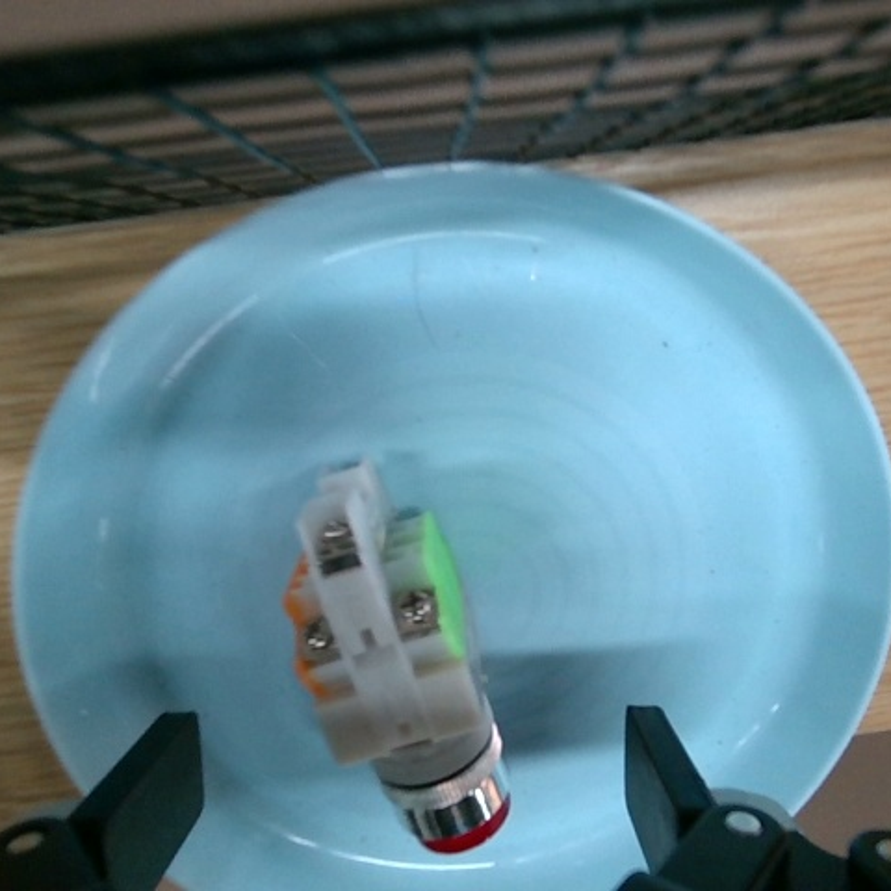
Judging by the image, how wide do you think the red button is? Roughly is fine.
31 mm.
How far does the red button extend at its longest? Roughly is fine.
83 mm.
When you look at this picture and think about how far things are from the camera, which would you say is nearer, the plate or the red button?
The red button.
